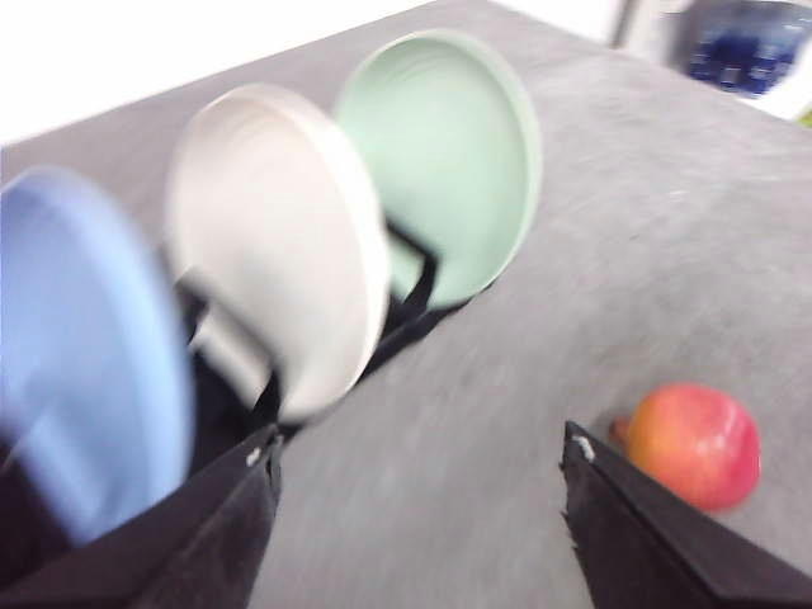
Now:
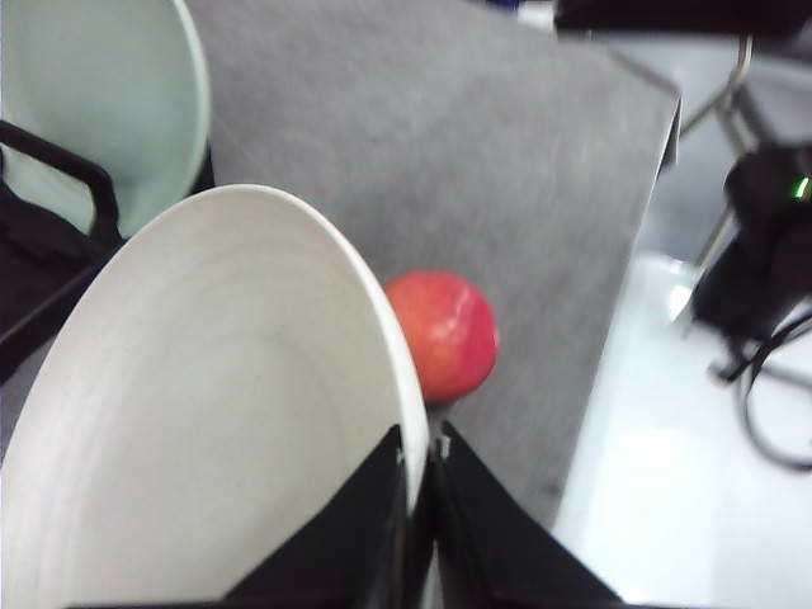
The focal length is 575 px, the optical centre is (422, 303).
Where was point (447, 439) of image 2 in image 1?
on the gripper
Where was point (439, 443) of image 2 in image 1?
on the gripper
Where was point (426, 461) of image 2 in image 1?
on the gripper
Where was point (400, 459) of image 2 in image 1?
on the gripper
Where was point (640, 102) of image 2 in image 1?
out of view
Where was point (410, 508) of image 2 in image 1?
on the gripper
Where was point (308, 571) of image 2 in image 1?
on the gripper
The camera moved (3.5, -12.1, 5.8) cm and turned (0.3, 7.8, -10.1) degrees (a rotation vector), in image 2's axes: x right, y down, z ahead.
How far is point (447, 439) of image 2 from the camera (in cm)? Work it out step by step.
Same point in image 1: it moves with the camera, so can't triangulate
Depth ≈ 11.7 cm
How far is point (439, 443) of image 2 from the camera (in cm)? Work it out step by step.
Same point in image 1: it moves with the camera, so can't triangulate
Depth ≈ 11.5 cm
